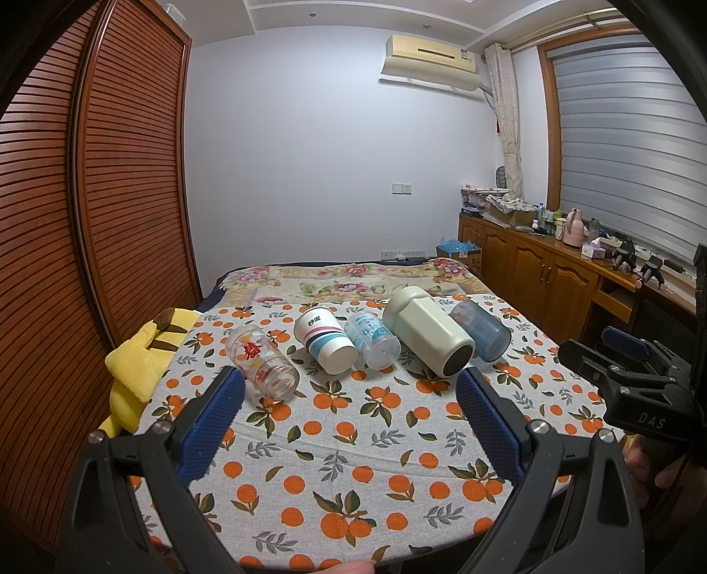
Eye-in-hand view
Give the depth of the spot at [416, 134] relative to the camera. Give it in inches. The camera is 81.2 inches from the spot at [416, 134].
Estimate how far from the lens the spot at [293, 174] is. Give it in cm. It's 207.4 centimeters away.
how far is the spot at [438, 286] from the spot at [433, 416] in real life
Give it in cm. Approximately 114.5 centimeters.
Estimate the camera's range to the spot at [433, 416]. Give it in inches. The camera is 11.7 inches from the spot at [433, 416].
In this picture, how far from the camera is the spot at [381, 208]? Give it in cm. Estimated at 230.7 centimeters.
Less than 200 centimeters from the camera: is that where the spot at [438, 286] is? yes
